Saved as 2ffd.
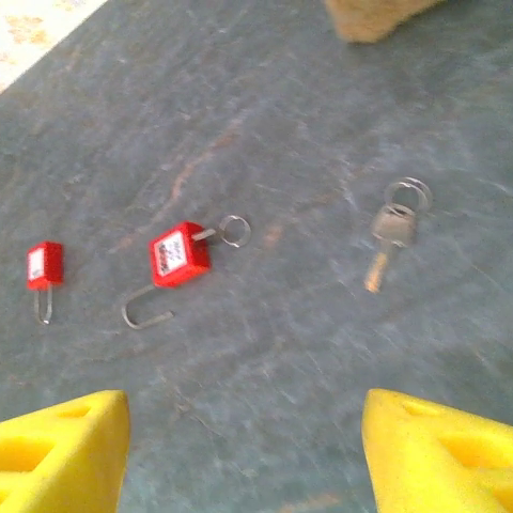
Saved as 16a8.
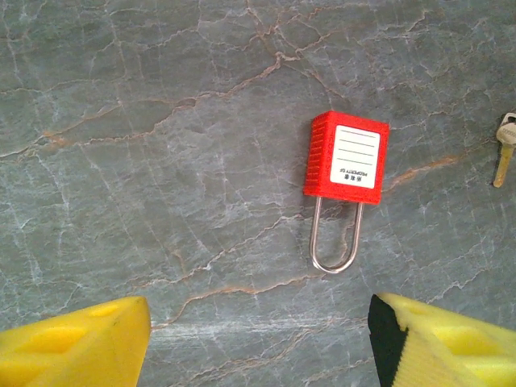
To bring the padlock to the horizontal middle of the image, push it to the left.
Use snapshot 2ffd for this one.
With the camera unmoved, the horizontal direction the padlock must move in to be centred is right.
